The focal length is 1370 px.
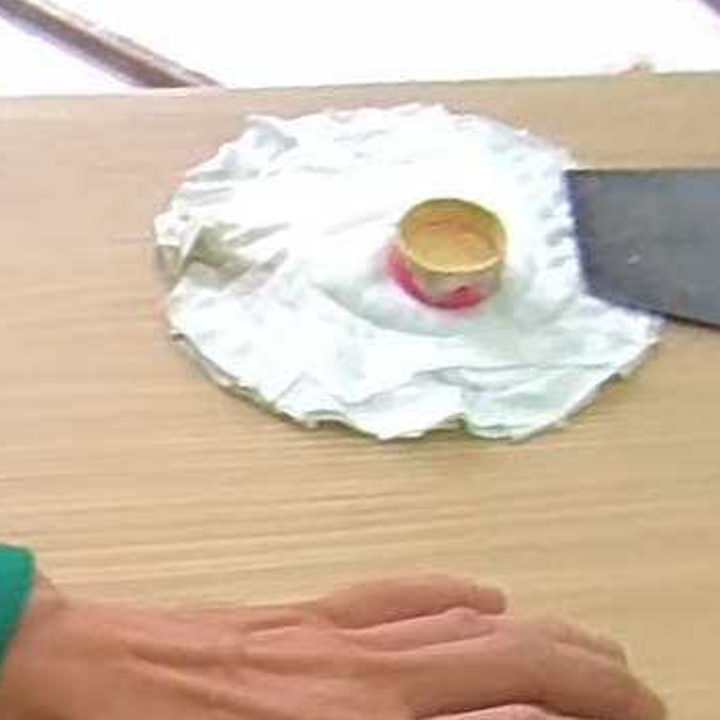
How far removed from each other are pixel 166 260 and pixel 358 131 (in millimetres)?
114

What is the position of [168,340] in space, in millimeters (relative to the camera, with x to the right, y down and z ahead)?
(-67, -7, 477)

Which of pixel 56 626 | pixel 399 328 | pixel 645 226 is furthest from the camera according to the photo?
pixel 645 226

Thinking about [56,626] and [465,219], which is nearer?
[56,626]

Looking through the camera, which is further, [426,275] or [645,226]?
[645,226]

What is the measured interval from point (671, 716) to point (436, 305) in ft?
0.55

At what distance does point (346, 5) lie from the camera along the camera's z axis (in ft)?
5.05

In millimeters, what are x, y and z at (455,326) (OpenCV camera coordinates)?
(33, -12, 486)

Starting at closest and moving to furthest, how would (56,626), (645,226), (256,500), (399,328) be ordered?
(56,626)
(256,500)
(399,328)
(645,226)

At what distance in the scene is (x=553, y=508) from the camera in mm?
439

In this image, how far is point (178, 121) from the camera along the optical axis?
1.874 ft

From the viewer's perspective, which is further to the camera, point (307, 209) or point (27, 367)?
point (307, 209)

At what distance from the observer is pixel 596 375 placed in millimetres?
484

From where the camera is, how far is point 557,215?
53.9 centimetres

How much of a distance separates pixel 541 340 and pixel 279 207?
0.373 feet

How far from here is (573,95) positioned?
1.969 ft

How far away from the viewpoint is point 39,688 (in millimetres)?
313

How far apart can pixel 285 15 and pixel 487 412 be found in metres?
1.18

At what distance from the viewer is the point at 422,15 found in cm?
151.5

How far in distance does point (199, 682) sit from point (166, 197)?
248 mm

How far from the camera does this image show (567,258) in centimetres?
52.0

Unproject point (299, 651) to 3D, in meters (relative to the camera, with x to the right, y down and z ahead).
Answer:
(-0.015, 0.073, 0.340)

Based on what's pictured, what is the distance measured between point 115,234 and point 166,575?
15.6 cm
